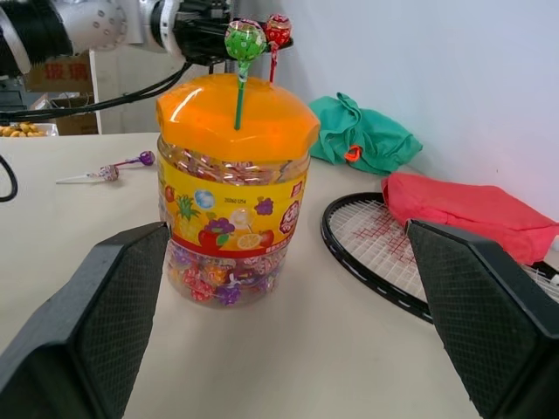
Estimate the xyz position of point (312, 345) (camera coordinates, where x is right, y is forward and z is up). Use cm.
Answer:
(4.2, 33.1, -13.4)

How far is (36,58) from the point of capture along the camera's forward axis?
331 mm

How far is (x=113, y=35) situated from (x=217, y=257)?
268 millimetres

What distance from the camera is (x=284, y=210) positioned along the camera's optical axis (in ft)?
1.059

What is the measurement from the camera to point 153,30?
0.376 metres

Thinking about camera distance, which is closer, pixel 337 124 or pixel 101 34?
pixel 101 34

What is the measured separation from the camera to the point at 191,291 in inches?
13.91

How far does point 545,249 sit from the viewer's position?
478 mm

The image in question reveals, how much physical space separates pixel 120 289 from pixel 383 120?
0.770 metres

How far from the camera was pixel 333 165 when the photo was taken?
0.721 metres

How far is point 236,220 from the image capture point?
0.300 m

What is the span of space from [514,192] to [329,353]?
0.510 metres

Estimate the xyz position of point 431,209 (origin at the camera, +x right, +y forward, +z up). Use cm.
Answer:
(23.2, 48.7, -0.2)

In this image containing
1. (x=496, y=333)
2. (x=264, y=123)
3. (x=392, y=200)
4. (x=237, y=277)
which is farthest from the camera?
(x=392, y=200)

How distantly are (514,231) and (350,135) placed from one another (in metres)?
0.342

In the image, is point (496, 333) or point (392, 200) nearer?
point (496, 333)

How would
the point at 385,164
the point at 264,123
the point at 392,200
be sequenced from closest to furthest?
the point at 264,123
the point at 392,200
the point at 385,164

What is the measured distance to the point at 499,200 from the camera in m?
0.577

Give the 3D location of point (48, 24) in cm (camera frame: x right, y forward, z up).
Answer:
(-20.9, 32.4, 17.4)

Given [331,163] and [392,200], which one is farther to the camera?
[331,163]

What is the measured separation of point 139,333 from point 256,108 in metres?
0.226

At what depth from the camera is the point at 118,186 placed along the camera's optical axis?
0.511m

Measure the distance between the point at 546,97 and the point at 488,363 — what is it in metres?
0.666
